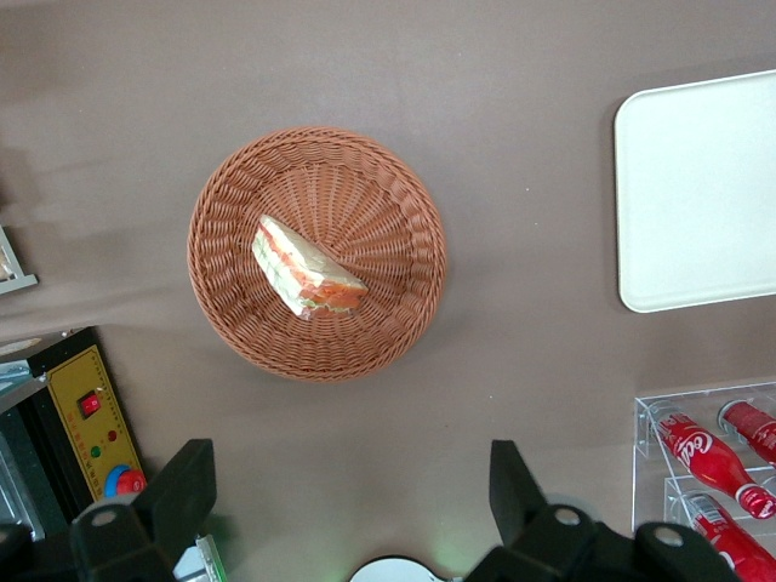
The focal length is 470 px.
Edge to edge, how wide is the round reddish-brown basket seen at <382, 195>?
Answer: about 29.2 cm
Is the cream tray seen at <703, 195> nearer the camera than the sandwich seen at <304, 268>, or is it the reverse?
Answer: the sandwich
